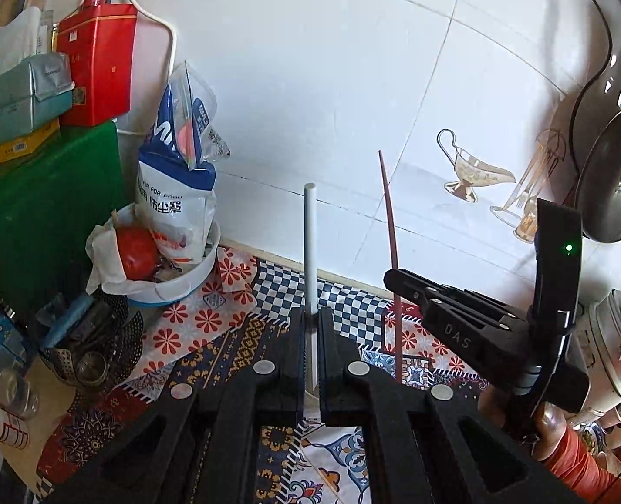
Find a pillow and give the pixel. I'd need a view that shows the pillow, and this one doesn't.
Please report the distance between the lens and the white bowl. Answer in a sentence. Looking through the camera, the white bowl is about 328 millimetres away.
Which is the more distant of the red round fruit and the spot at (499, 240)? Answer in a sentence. Comparing the red round fruit with the spot at (499, 240), the object at greater depth is the spot at (499, 240).
